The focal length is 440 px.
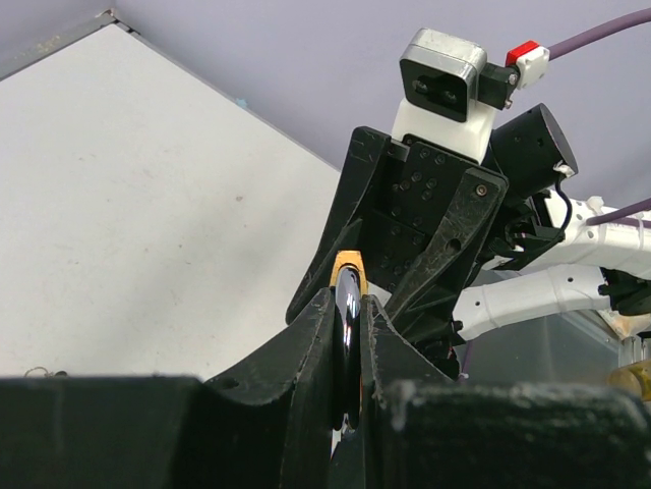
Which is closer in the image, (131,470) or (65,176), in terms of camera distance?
(131,470)

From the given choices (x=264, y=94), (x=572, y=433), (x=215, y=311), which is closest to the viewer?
(x=572, y=433)

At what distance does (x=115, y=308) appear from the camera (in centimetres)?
59.7

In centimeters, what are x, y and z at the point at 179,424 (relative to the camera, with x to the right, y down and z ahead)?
(-1.0, 1.3, 3.2)

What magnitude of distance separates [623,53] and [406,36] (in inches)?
12.39

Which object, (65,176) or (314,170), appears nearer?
(65,176)

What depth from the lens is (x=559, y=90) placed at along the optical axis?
0.657 meters

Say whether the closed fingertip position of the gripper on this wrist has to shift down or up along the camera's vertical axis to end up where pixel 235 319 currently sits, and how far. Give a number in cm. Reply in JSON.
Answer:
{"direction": "down", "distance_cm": 8.9}

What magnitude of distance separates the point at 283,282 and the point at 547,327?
1.815ft

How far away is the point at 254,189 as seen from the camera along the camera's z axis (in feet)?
2.526

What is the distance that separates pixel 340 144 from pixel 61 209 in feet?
1.595

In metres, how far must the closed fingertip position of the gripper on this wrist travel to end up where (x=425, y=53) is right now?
0.150

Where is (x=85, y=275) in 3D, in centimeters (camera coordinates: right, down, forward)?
(-31.3, 4.1, 60.5)

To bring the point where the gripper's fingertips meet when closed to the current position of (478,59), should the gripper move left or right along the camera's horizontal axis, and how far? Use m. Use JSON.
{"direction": "right", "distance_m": 0.071}

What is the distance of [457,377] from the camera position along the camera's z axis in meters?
0.712

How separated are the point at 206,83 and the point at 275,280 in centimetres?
42.9

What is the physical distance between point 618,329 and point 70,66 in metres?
1.176

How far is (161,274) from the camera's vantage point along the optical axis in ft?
2.102

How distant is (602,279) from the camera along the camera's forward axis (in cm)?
50.2

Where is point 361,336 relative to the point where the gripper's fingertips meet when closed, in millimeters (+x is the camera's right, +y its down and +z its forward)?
(0, 3, -47)

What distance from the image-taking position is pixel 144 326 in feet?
1.960

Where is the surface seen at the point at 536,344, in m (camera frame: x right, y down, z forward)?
(0.415, 0.197, 0.827)

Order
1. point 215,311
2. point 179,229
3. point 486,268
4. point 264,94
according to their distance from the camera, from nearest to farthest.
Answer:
point 486,268 < point 215,311 < point 179,229 < point 264,94

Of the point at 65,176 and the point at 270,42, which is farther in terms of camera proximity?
the point at 270,42

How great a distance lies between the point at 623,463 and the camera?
0.028 meters

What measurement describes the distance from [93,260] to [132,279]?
0.187 ft

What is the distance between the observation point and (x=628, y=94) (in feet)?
2.029
